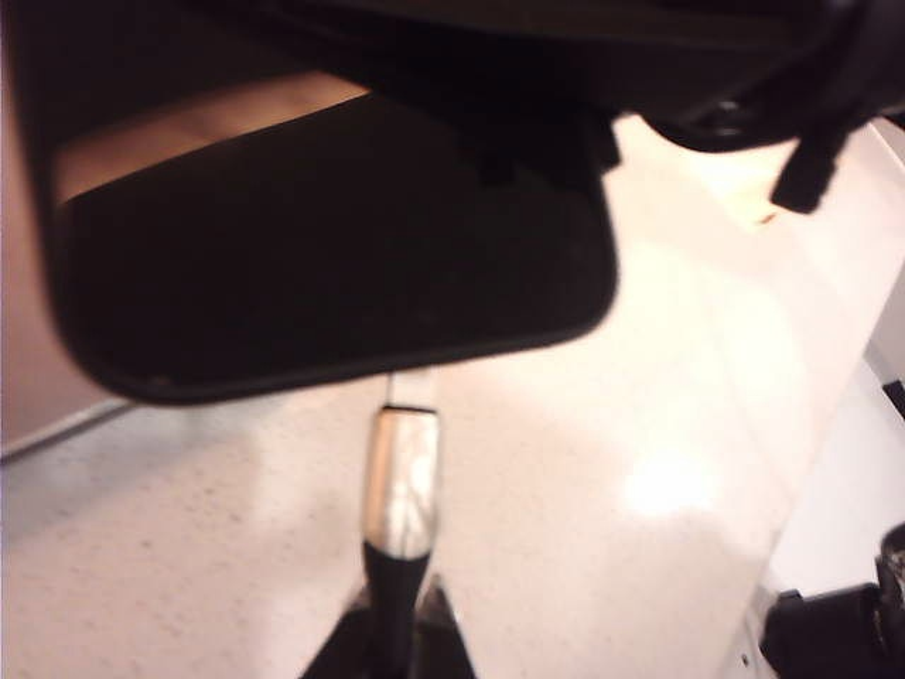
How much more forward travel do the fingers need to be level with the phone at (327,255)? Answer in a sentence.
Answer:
Looking down the gripper's axis, the fingertips are behind the phone at (327,255) by 11 mm.
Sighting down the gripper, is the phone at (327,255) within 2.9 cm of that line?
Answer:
no
